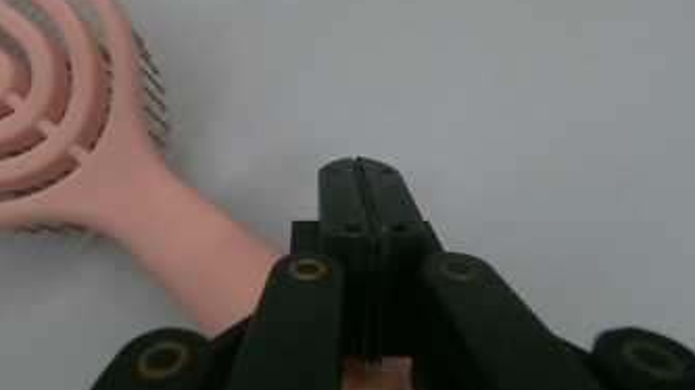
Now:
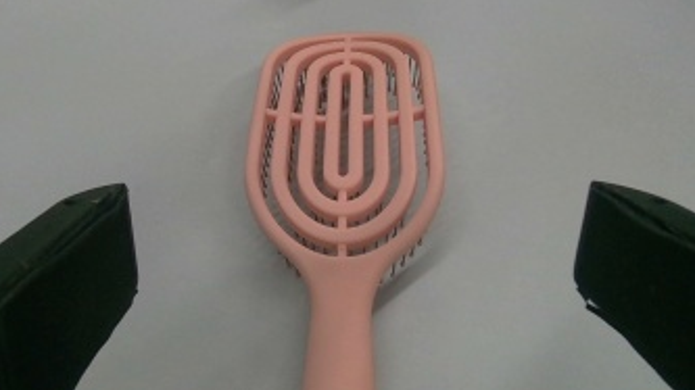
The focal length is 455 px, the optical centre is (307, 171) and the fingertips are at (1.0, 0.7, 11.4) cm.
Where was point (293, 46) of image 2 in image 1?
out of view
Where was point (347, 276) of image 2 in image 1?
[116, 168]
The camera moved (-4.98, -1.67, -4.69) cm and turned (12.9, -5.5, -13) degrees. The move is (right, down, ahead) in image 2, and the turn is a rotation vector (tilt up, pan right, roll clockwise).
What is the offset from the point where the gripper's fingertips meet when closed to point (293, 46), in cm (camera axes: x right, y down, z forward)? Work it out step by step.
Same point in image 1: out of view, so can't triangulate
Depth by eye ≈ 20.4 cm
Right of the camera = (x - centre x) × depth / focal length = (293 - 307) × 20.4 / 455 = -0.6 cm
Down from the camera = (y - centre y) × depth / focal length = (46 - 171) × 20.4 / 455 = -5.6 cm
Offset = (right, down, depth) - fingertips = (-0.6, -5.6, 20.4) - (1.0, 0.7, 11.4) = (-1.6, -6.3, 9.0) cm
Between the fingers? no
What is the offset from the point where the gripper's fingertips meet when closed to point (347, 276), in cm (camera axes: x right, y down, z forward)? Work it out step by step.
Same point in image 1: (116, 168)
Lens distortion: small
Without the rotation = (116, 168) rotated by (-12.9, 5.5, 13) degrees = (157, 232)
Disparity in x = 157 - 347 = -190 px
Pixels from centre = 157 - 307 = -150 px
Depth = (focal length × move right - pixels from centre × move ahead) / disparity = (455 × (-4.98) - (-150) × (-4.69)) / (-190) = (-2265.9 - 703.5) / (-190) = -2969.4 / (-190) = 15.6 cm
Right of the camera = (x - centre x) × depth / focal length = (347 - 307) × 15.6 / 455 = 1.4 cm
Down from the camera = (y - centre y) × depth / focal length = (276 - 171) × 15.6 / 455 = 3.6 cm
Offset = (right, down, depth) - fingertips = (1.4, 3.6, 15.6) - (1.0, 0.7, 11.4) = (0.4, 2.9, 4.2) cm
Between the fingers? no
